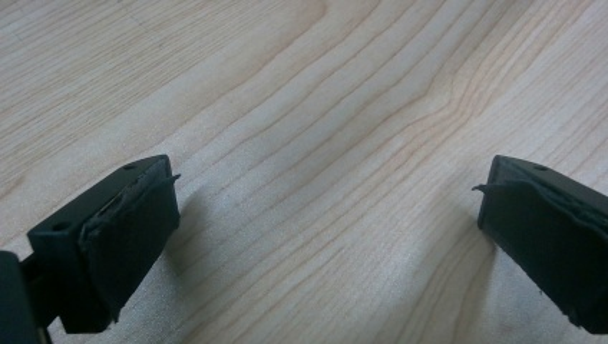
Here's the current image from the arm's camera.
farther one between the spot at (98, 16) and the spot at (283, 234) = the spot at (98, 16)
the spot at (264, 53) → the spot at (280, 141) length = 3.8 centimetres
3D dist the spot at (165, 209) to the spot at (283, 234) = 3.5 centimetres
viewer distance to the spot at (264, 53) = 12.1 centimetres
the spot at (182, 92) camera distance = 11.4 centimetres
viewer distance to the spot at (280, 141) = 10.8 centimetres
